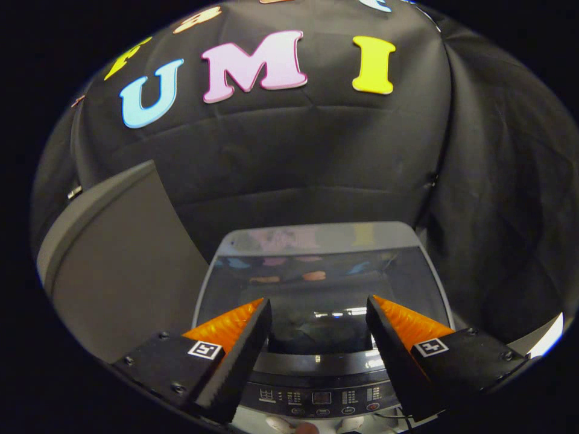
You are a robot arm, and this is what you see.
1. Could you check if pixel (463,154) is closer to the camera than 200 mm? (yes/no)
No
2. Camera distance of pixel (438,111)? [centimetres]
Approximately 48.5 cm.
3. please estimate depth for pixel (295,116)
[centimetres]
That's 57.4 cm.
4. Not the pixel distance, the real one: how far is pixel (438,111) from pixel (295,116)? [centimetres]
Estimated: 55.2 cm.
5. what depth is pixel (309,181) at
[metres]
Pixel (309,181) sits about 0.721 m away.
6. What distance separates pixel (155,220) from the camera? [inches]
I'd estimate 9.8 in.
